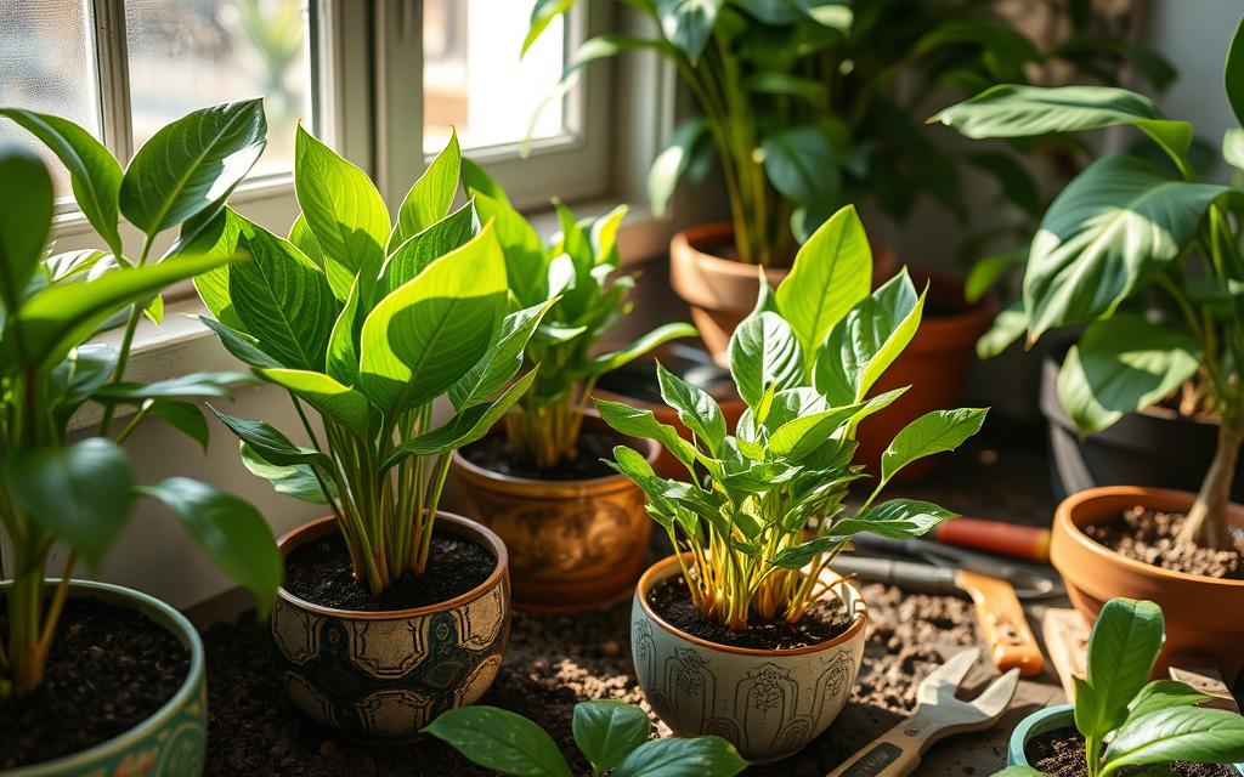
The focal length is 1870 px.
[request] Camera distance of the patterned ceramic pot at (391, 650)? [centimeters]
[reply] That's 114 centimetres.
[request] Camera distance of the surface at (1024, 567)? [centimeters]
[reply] Approximately 149 centimetres.
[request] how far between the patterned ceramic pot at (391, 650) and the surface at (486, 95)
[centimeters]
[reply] Best guess: 64 centimetres.
